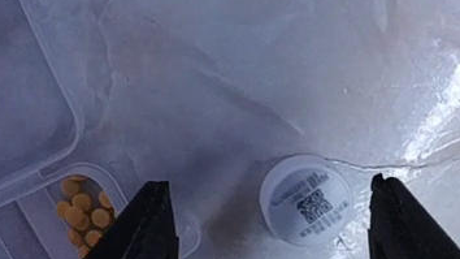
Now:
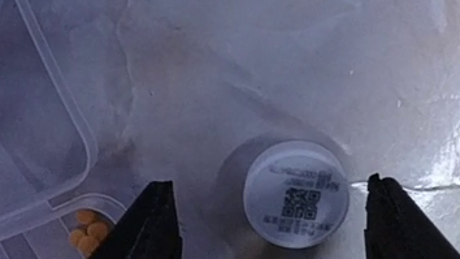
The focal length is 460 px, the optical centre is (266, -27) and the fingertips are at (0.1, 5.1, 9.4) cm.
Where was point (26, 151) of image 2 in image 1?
[15, 130]
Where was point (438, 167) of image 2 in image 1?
[381, 147]
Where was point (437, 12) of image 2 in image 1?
[379, 12]
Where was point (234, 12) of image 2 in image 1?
[202, 8]
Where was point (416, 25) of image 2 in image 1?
[361, 23]
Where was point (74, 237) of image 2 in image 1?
[60, 208]
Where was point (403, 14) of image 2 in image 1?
[350, 14]
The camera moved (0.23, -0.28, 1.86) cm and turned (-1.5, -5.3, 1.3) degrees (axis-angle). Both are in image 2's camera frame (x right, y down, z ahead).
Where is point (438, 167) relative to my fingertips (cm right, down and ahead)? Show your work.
In image 1: (381, 147)
Lens distortion: too large to triangulate
Depth by eye: about 11.1 cm
Right of the camera: about 4.7 cm
Down from the camera: about 5.2 cm
From the fingertips = (right, down, depth) - fingertips = (4.7, 5.2, 11.1) - (0.1, 5.1, 9.4) = (4.6, 0.1, 1.7) cm
Would the fingertips close on that exact spot? maybe
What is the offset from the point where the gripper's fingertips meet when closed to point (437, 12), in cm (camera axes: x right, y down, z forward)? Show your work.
In image 1: (379, 12)
Lens distortion: small
Corrected for the turn = (379, 12) rotated by (1.5, 5.3, -1.3) degrees = (426, -2)
Parallax in y = -2 - 12 = -14 px
Pixels from centre = -2 - (-27) = 25 px
Depth = (focal length * move down - pixels from centre * move ahead) / parallax = (460 * (-0.28) - 25 * 1.86) / (-14) = (-128.8 - 46.5) / (-14) = -175.3 / (-14) = 12.5 cm
Right of the camera: about 4.9 cm
Down from the camera: about 1.1 cm
From the fingertips = (right, down, depth) - fingertips = (4.9, 1.1, 12.5) - (0.1, 5.1, 9.4) = (4.8, -4.0, 3.1) cm
Would the fingertips close on that exact spot? no
